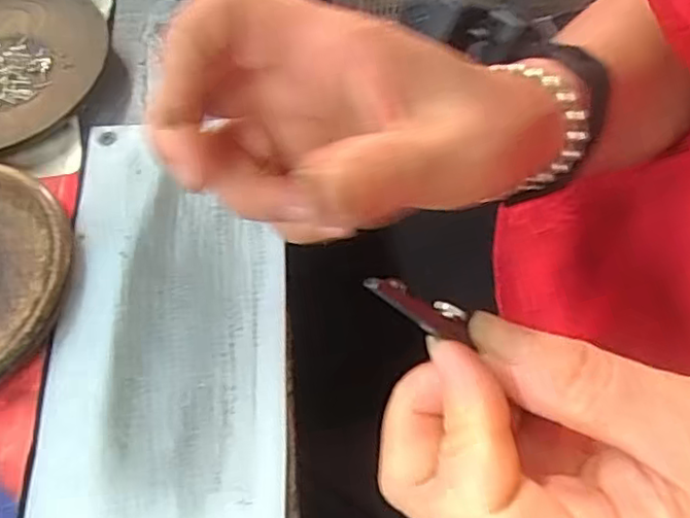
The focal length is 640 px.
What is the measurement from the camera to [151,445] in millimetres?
240

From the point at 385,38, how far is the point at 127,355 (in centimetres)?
16.0

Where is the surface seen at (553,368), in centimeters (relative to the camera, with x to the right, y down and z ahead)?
(5.3, 2.7, 17.3)

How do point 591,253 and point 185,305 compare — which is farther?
point 591,253

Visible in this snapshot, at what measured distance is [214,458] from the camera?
23.9 cm

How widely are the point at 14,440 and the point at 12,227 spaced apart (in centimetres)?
9.2

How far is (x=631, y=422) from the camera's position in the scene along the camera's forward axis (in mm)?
166

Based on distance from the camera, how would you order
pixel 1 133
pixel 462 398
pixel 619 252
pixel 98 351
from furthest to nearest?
pixel 619 252, pixel 1 133, pixel 98 351, pixel 462 398

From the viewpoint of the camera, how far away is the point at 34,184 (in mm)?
278

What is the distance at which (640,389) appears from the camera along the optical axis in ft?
0.552

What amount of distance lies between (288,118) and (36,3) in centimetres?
22.7

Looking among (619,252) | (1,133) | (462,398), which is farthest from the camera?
(619,252)

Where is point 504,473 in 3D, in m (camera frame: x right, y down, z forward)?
(0.036, 0.048, 0.155)

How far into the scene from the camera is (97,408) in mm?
245

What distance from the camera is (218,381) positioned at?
0.251 meters

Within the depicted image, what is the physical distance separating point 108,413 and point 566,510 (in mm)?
165

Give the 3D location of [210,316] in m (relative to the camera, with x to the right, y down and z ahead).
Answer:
(-0.056, 0.023, 0.262)

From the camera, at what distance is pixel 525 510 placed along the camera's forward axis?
0.501 feet

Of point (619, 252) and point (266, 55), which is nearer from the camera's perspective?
point (266, 55)

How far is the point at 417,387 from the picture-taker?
185 mm

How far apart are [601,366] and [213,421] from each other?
0.458ft

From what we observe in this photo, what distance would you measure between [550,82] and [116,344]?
0.194 m

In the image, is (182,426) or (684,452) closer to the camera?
(684,452)
